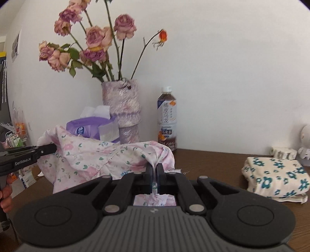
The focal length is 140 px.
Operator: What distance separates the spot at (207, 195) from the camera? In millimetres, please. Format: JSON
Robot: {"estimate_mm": 69}
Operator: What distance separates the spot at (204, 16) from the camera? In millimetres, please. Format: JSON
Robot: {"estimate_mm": 338}
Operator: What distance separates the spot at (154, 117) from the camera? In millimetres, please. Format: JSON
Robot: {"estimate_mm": 518}
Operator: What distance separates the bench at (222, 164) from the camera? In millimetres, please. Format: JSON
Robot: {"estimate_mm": 363}
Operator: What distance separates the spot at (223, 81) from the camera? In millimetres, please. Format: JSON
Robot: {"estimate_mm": 394}
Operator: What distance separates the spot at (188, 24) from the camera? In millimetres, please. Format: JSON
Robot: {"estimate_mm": 368}
